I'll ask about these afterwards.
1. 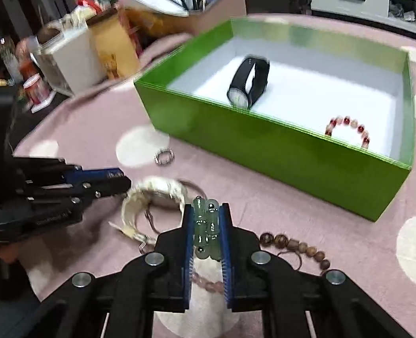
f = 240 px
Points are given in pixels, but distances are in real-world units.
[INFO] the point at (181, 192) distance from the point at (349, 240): 14.5 centimetres.
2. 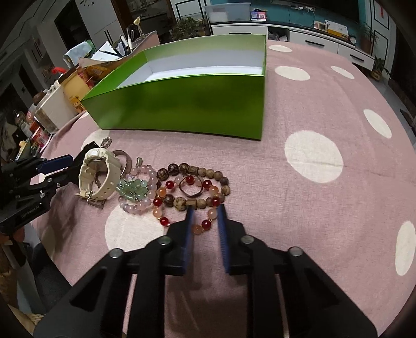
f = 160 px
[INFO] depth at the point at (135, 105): 16.8 centimetres.
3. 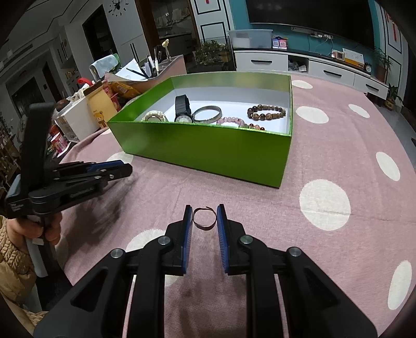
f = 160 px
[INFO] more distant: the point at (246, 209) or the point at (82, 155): The point at (82, 155).
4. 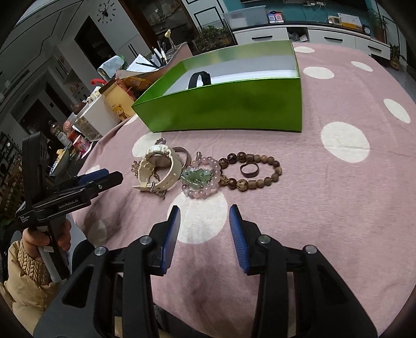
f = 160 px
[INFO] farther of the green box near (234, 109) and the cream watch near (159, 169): The cream watch.
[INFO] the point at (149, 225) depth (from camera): 18.2 centimetres.
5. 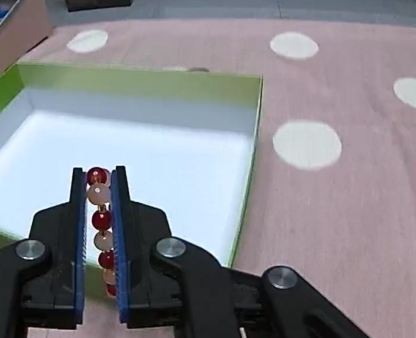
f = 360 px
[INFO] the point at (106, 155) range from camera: 35.7 centimetres.
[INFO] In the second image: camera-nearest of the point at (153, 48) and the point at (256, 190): The point at (256, 190).
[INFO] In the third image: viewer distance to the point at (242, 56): 142.2 centimetres.
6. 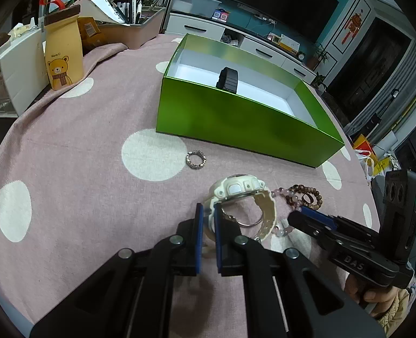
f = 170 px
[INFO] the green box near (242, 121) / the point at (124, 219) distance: 15.3 centimetres.
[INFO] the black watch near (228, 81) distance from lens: 21.3 centimetres.
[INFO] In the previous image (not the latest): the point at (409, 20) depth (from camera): 148.6 centimetres.
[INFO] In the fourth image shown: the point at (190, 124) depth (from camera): 24.7 centimetres.
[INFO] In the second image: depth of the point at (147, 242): 12.6 centimetres.
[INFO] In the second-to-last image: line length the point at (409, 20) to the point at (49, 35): 166.3 centimetres.
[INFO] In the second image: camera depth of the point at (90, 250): 12.7 centimetres.
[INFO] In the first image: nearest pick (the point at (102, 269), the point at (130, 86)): The point at (102, 269).
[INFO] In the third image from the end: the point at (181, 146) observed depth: 24.5 centimetres.
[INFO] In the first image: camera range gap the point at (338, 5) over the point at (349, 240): 109.6 centimetres.
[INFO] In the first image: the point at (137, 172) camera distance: 26.5 centimetres.
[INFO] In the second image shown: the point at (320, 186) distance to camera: 12.1 centimetres.
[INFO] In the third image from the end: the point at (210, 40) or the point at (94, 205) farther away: The point at (210, 40).
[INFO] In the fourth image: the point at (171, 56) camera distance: 50.2 centimetres.
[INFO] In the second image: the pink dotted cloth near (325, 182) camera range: 12.2 centimetres.
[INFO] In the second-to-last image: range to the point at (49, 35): 55.4 centimetres.
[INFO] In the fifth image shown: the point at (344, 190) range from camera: 32.2 centimetres.
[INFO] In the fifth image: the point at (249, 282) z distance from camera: 8.1 centimetres.
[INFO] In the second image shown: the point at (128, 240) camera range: 13.0 centimetres.
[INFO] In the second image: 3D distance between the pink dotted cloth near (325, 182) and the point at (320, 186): 0.8 centimetres.
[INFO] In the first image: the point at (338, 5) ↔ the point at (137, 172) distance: 183.6 centimetres.
